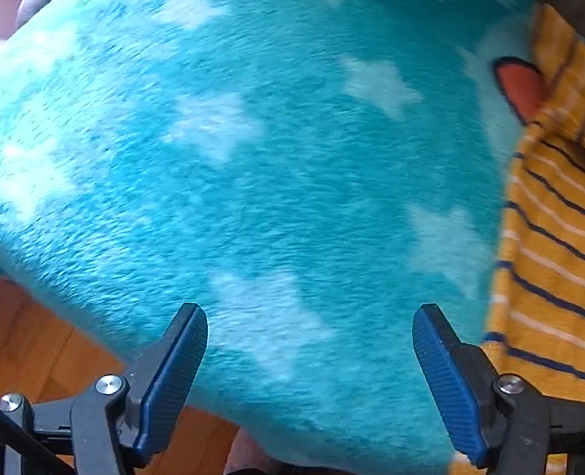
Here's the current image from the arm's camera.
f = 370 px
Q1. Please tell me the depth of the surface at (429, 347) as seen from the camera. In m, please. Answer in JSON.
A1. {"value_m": 0.095}

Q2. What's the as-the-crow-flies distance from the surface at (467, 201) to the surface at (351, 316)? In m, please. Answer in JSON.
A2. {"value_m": 0.100}

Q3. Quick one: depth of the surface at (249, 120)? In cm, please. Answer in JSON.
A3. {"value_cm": 19.8}

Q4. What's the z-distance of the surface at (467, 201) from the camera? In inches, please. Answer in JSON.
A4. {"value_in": 7.9}

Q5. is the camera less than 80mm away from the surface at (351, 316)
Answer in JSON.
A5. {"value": false}

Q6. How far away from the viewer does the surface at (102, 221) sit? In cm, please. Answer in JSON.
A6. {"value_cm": 16.8}

